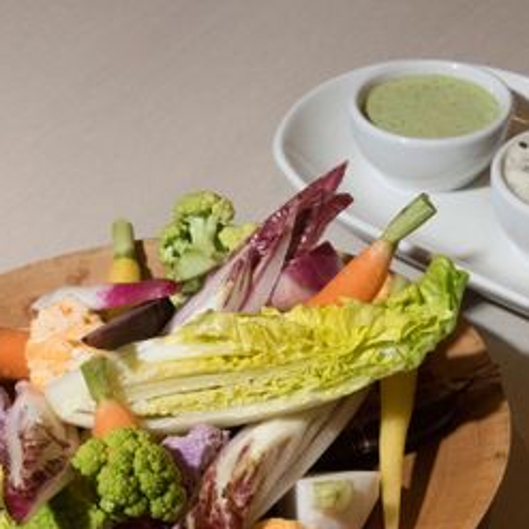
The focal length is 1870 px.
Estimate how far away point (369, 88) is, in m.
0.887
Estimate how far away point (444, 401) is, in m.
0.699
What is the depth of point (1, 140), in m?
0.919
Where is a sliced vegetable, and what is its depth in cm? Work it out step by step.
Position in the image: (275, 356)
Edge pixels: (56, 407), (455, 313)
Size in the image = √((455 - 56)² + (407 - 313)²) = 410 px
True size ≈ 14.7 cm
Depth = focal length · true size / size in the image = 1870 · 14.7 / 410 = 67.0 cm
